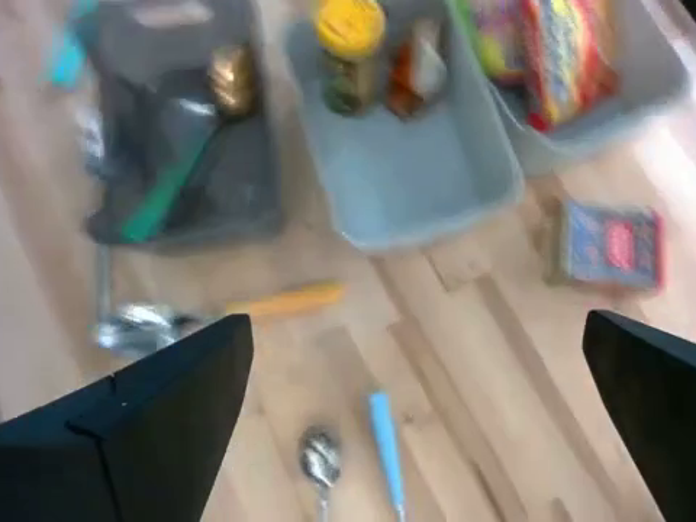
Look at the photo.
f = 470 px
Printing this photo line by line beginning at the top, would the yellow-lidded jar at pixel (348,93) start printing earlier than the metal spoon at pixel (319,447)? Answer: yes
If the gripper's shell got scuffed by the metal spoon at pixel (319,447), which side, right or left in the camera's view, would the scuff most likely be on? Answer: left
